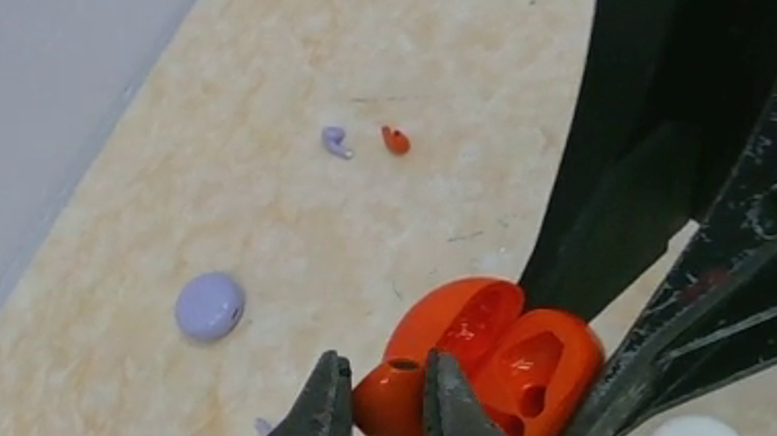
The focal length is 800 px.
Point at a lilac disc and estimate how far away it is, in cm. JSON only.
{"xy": [211, 301], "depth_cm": 54.8}
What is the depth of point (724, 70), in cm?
17.7
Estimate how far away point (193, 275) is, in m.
0.593
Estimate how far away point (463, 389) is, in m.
0.126
